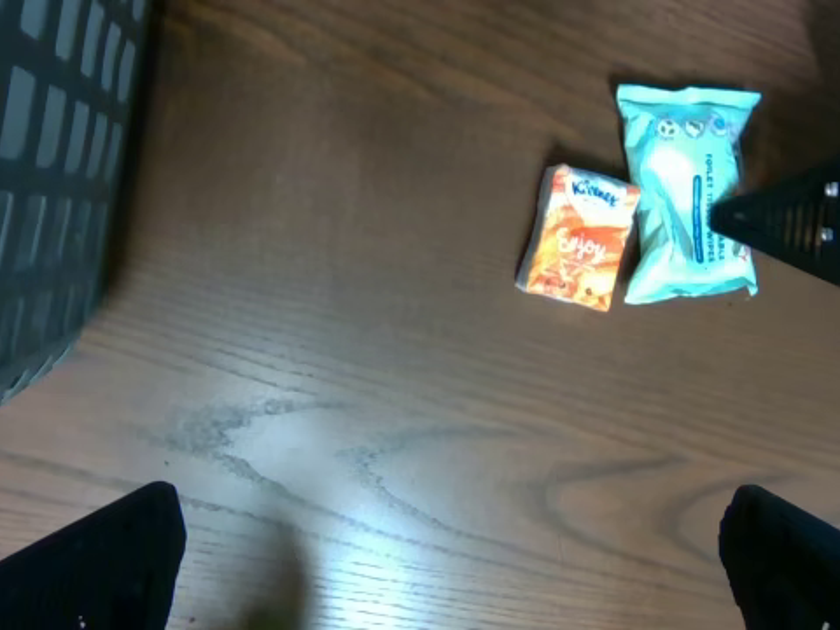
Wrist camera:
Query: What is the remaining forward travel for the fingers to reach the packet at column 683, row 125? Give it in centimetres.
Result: 26.6 centimetres
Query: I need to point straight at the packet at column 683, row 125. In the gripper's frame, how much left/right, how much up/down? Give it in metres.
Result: 0.134 metres to the right, 0.028 metres up
